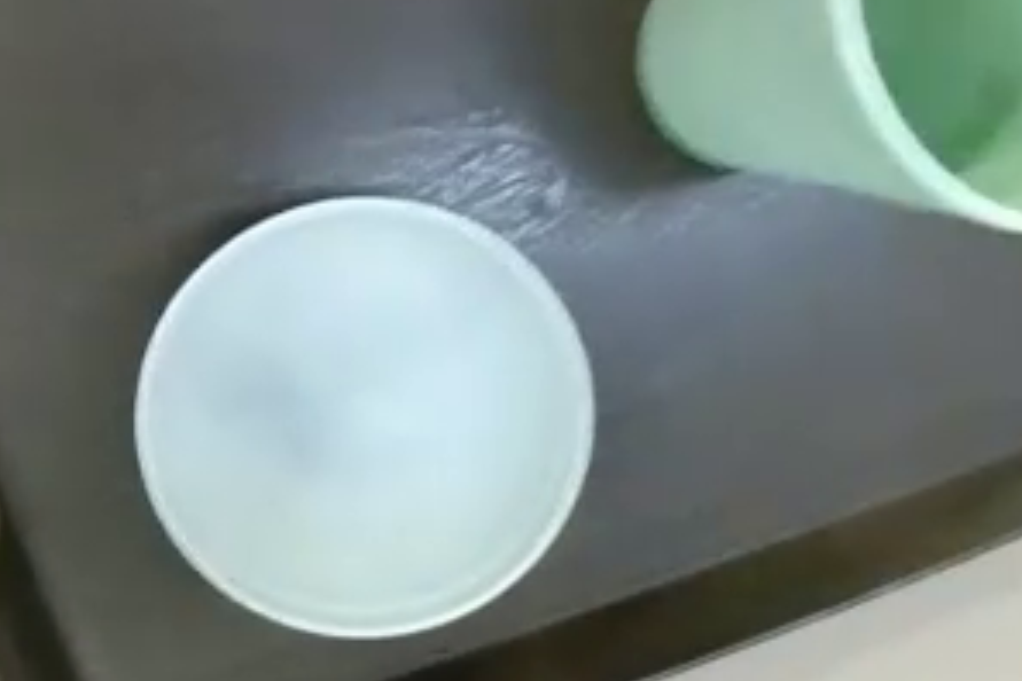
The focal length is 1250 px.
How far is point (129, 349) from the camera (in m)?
0.354
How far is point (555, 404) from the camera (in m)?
0.335
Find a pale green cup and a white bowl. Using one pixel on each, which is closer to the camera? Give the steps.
Pale green cup: pixel (965, 25), depth ≈ 29.1 cm
White bowl: pixel (369, 386), depth ≈ 35.8 cm
Comparison: 29.1 < 35.8
Closer to the camera: pale green cup
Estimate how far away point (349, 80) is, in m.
0.349
